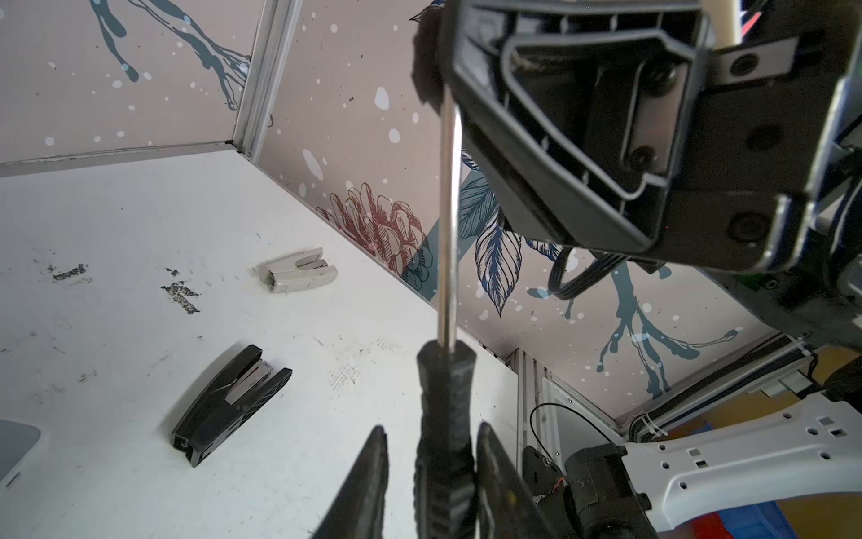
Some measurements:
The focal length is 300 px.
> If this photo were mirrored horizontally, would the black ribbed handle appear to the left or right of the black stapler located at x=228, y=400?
left
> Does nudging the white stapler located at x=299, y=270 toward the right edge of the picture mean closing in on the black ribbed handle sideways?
yes
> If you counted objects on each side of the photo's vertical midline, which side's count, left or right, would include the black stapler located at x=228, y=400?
left
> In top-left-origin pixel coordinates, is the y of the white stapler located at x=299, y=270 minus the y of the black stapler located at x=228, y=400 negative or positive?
negative
